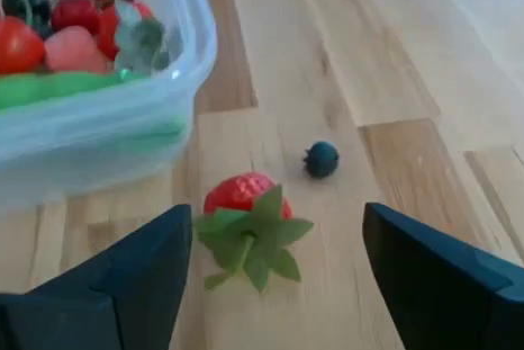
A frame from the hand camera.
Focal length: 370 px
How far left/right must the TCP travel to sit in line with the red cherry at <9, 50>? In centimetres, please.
left by 10.7 cm
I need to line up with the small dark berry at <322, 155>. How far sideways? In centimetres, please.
right by 2.1 cm
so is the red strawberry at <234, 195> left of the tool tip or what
yes
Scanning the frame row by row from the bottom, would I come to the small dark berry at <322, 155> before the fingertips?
no
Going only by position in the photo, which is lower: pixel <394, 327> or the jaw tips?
pixel <394, 327>
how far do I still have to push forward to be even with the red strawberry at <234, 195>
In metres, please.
0.015 m
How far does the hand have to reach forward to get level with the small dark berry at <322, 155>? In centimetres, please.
4.9 cm
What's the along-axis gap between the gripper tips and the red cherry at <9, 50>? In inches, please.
2.3 in
